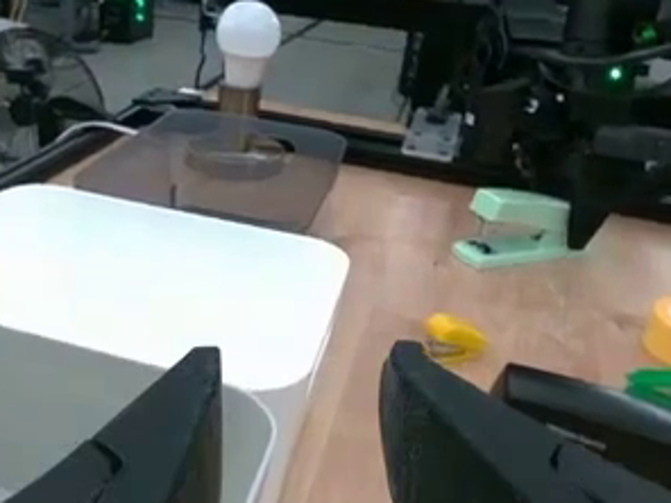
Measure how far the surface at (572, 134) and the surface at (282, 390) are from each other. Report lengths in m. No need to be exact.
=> 0.40 m
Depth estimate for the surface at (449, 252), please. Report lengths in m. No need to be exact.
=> 0.59 m
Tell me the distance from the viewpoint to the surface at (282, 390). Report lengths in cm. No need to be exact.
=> 27 cm
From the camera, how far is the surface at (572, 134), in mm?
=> 583 mm
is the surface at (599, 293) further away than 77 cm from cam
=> no
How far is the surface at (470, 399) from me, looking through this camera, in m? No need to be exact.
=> 0.09 m
